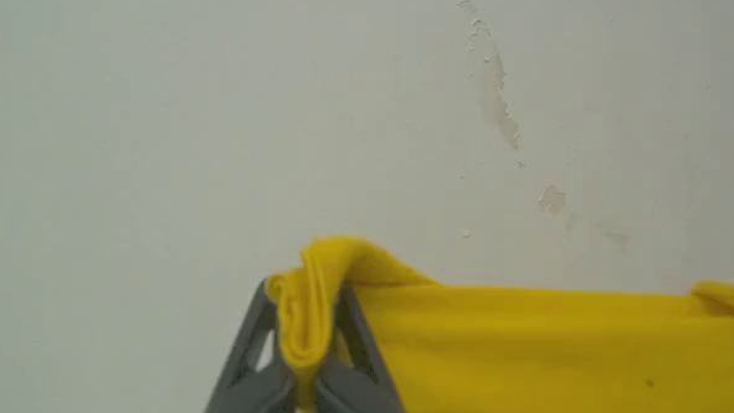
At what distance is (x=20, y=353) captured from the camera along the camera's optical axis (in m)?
0.349

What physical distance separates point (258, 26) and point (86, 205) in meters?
0.159

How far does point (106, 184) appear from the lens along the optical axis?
369mm

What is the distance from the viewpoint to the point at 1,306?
0.347 metres

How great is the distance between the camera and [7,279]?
34.9 centimetres

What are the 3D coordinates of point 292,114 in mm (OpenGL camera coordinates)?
(-50, 60, -401)

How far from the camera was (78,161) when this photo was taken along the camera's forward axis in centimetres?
36.4

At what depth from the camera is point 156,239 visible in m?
0.379

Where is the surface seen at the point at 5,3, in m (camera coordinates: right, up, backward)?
(-0.219, 0.124, -0.356)

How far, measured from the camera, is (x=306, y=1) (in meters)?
0.407

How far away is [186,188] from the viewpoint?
38.5cm

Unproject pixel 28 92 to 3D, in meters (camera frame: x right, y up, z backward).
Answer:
(-0.205, 0.069, -0.356)

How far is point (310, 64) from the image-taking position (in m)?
0.406
